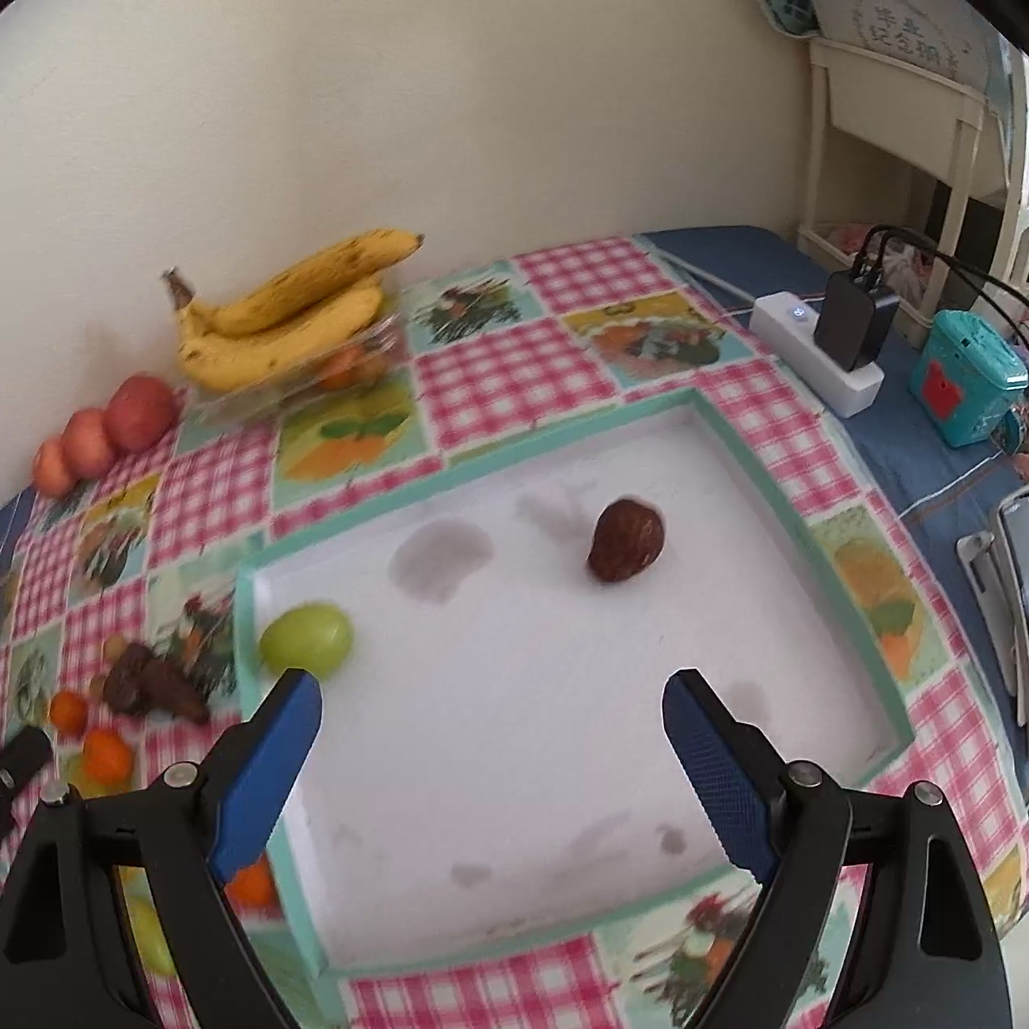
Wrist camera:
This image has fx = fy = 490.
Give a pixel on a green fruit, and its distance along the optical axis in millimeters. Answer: (307,638), 217 mm
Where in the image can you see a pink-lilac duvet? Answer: Not in view.
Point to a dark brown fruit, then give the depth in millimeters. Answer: (626,541), 219 mm
